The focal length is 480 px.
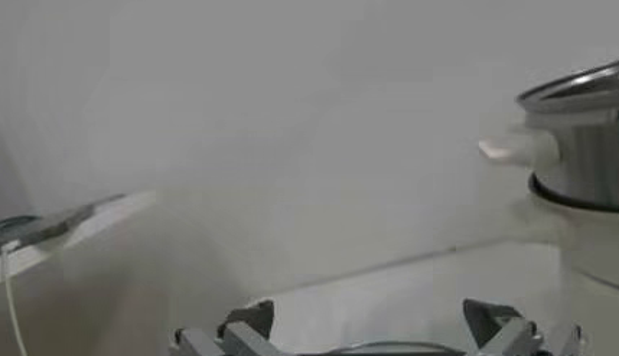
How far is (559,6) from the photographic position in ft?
1.977

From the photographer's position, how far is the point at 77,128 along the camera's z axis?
754 mm

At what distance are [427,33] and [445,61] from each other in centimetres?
4.4

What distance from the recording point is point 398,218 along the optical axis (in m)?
0.695

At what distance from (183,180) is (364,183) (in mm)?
276

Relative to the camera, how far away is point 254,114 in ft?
2.306

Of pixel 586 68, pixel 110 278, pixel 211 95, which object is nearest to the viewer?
pixel 586 68

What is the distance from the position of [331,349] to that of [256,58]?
41.0cm

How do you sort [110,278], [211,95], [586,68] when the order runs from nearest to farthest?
[586,68], [211,95], [110,278]

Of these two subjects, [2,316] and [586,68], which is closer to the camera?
[586,68]

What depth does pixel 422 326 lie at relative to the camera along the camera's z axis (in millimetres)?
505

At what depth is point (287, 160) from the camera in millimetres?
708

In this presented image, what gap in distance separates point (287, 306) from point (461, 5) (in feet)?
1.565

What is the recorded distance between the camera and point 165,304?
30.98 inches

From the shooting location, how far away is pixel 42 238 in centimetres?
42.9

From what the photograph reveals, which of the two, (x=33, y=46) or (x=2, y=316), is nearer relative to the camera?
(x=33, y=46)

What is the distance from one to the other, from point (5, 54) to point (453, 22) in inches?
26.10

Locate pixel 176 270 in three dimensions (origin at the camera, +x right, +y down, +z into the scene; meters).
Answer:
(-0.211, 0.148, 0.771)

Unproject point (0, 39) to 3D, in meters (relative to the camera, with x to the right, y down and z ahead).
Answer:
(-0.461, -0.206, 0.750)

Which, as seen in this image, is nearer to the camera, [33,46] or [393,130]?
[393,130]

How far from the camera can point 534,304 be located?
47.4 centimetres

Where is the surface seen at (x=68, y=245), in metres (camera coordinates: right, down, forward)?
(-0.225, 0.064, 0.457)

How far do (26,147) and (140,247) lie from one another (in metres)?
0.234
